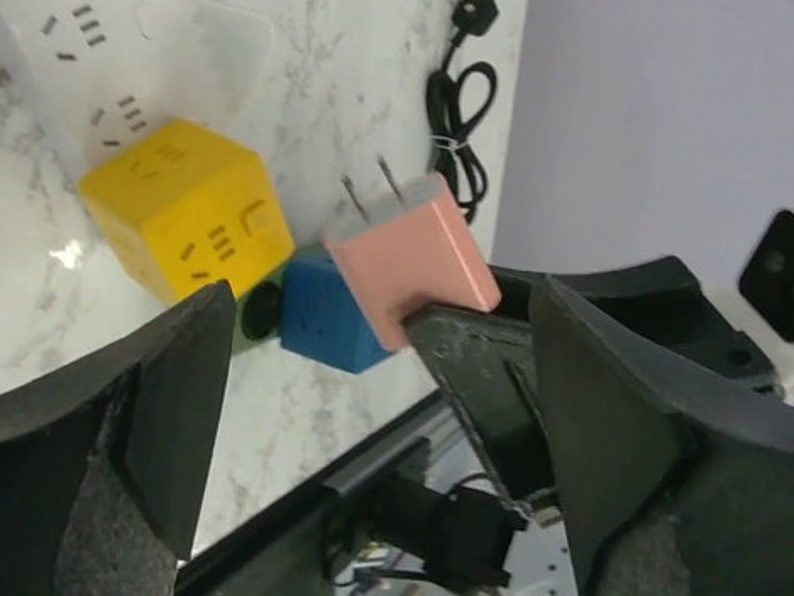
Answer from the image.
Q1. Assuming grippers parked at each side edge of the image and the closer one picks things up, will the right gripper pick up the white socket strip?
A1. no

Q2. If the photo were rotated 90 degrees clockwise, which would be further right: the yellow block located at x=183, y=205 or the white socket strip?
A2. the white socket strip

